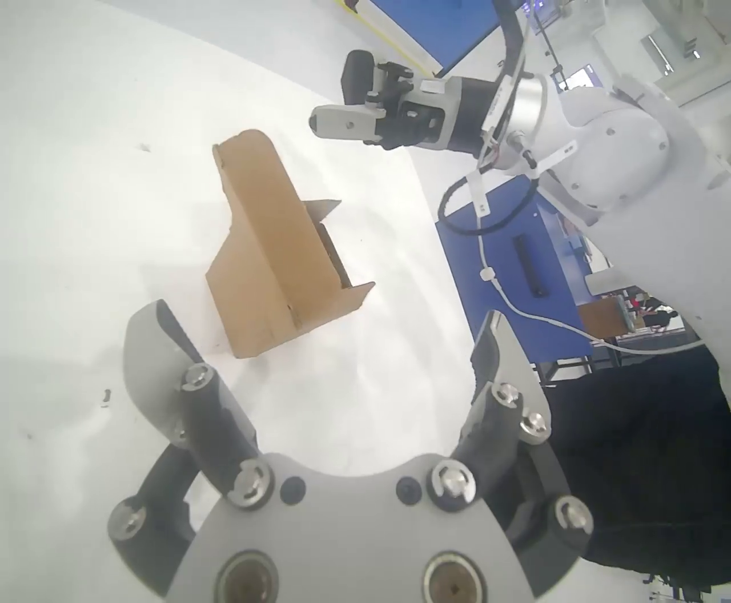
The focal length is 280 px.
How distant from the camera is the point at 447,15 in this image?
8.213ft

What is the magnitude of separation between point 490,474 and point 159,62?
0.420 m

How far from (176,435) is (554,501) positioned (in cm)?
9.9

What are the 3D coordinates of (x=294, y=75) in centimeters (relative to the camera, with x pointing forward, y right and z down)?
(149.8, -34.7, -128.9)

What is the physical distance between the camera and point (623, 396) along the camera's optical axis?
1.755ft

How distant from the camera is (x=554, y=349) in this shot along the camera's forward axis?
21.16 inches

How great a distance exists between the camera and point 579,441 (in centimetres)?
55.6

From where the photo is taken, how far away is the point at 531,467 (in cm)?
7.2

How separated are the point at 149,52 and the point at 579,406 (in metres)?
0.948

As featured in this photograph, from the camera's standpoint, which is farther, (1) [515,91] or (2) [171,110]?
(2) [171,110]

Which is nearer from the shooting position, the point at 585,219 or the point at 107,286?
the point at 107,286

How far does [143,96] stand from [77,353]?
239 millimetres

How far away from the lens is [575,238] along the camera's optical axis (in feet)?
3.000

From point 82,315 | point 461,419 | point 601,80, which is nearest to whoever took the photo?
point 82,315

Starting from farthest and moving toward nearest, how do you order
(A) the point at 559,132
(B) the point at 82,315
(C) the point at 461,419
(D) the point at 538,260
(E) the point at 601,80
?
(E) the point at 601,80 > (D) the point at 538,260 > (C) the point at 461,419 > (A) the point at 559,132 > (B) the point at 82,315

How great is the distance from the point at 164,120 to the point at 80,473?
0.294 metres

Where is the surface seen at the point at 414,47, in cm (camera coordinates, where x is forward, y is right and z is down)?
(278.5, 63.2, -272.4)

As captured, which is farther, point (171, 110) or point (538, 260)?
point (538, 260)

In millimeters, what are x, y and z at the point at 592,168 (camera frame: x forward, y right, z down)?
(210, 193, -108)

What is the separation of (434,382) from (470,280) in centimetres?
26.4

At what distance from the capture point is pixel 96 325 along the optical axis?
6.96 inches

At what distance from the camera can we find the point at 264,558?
4.8 centimetres

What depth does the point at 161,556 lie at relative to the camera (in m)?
0.057
